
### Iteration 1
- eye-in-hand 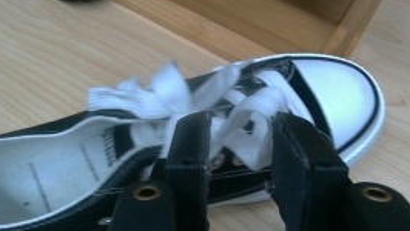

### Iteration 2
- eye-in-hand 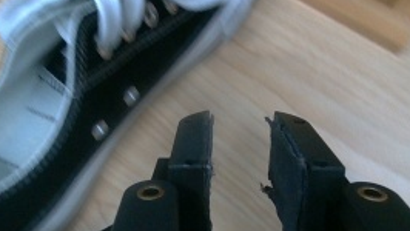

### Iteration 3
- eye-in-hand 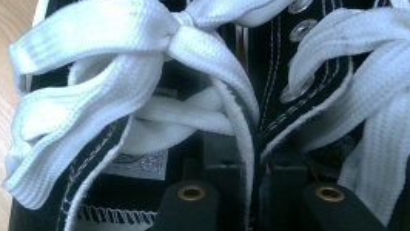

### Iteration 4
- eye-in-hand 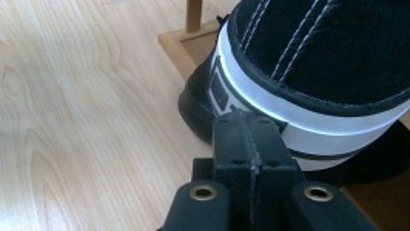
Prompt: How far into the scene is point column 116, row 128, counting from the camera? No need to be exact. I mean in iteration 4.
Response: Roughly 35 centimetres.

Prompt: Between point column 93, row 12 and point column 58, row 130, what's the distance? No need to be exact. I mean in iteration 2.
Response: Approximately 5 centimetres.

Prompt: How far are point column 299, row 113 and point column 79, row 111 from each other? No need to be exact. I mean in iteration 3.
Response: Straight line: 6 centimetres.

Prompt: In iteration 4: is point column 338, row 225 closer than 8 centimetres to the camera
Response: Yes.

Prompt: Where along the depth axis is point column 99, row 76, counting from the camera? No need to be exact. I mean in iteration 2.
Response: Roughly 14 centimetres from the viewpoint.

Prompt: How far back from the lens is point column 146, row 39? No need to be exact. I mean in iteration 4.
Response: Somewhere near 44 centimetres.

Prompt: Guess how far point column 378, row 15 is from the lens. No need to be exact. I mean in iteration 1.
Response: It's roughly 29 centimetres from the lens.

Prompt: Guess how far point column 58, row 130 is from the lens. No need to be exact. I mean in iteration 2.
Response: That's 13 centimetres.

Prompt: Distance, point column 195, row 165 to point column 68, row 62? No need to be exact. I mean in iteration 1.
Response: ~21 centimetres

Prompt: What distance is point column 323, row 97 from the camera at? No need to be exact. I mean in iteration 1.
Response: Point column 323, row 97 sits about 19 centimetres away.

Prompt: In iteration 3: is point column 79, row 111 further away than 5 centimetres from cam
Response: Yes.

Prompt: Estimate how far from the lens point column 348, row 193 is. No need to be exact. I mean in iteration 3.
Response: Its depth is about 7 centimetres.

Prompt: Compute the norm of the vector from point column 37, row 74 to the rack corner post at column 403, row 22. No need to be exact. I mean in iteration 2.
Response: My estimate is 22 centimetres.

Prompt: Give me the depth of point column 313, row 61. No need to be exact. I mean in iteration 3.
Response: I'd estimate 9 centimetres.

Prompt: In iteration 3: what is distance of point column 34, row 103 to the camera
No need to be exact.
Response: I'd estimate 9 centimetres.

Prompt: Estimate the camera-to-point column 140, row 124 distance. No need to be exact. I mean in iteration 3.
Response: It's roughly 10 centimetres from the lens.

